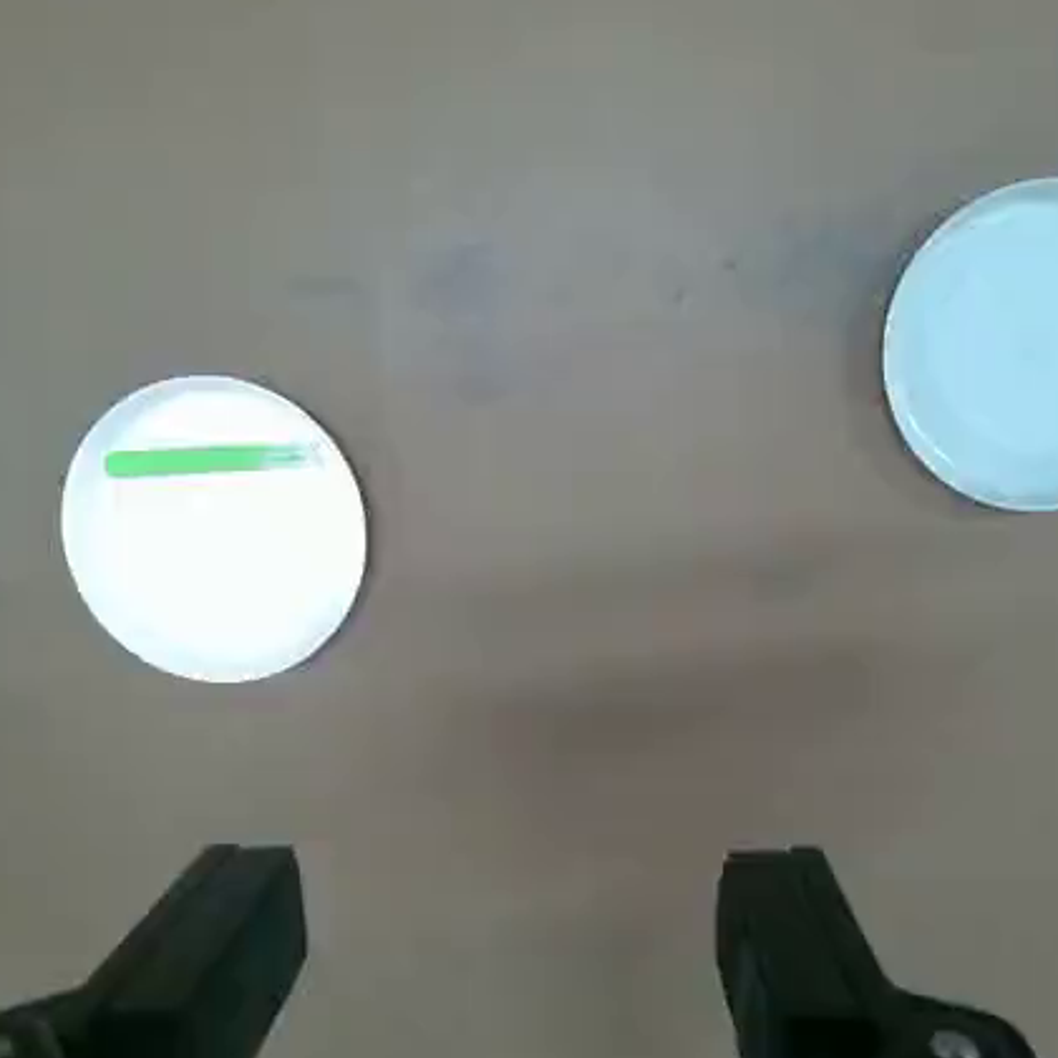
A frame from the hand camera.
<question>depth of the green marker</question>
<answer>58.3 cm</answer>
<question>With the gripper opened to 29 cm, will the white plate fit between the fingers? (Y/N)</question>
<answer>Y</answer>
<question>Distance of the white plate at (212, 575) relative to the green marker at (207, 462)?</question>
<answer>6.9 cm</answer>
